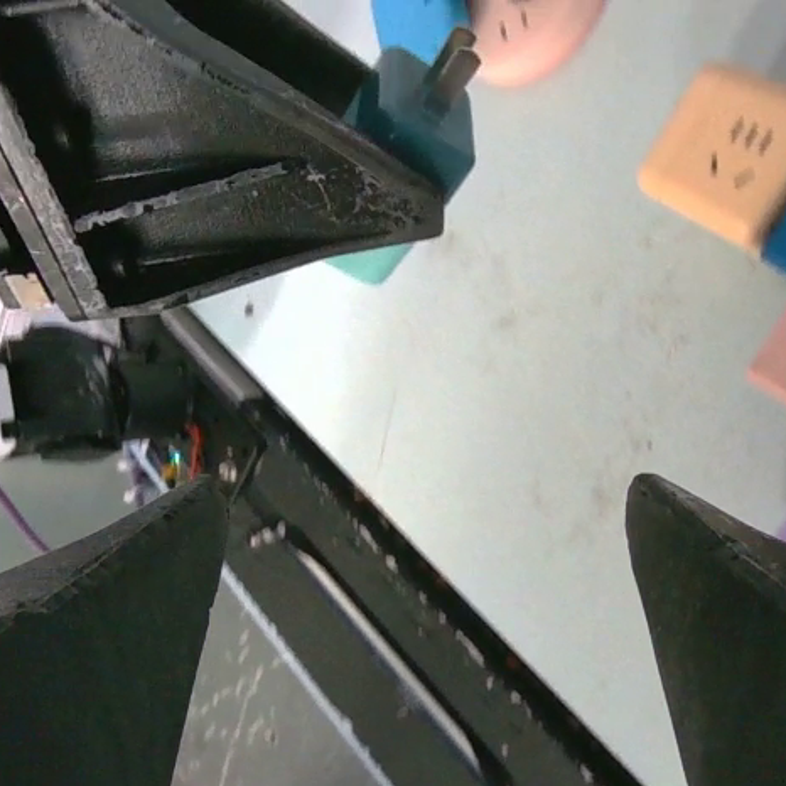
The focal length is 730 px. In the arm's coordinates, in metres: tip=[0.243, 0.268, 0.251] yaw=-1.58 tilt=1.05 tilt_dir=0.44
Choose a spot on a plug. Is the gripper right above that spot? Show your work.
Plug: pixel (412, 137)
Spot straight below the gripper: (737, 444)
Offset right in the image ≈ -0.007 m
Offset up in the image ≈ 0.077 m
Image right, in the arm's axes = (cos(yaw), sin(yaw)) = (cos(-1.58), sin(-1.58)) = (-0.009, -1.000)
Image up, in the arm's axes = (-sin(yaw), cos(yaw)) = (1.000, -0.009)
Move = offset right × image right + offset up × image up = -0.007 × (-0.009, -1.000) + 0.077 × (1.000, -0.009) = (0.077, 0.006) m
New position = tip + move = (0.243, 0.268) + (0.077, 0.006) = (0.320, 0.274) m
Distance to move = √(0.077² + 0.006²) = 0.077 m
Lined up (within 0.02 m)? 0.077 ≥ 0.02, so no
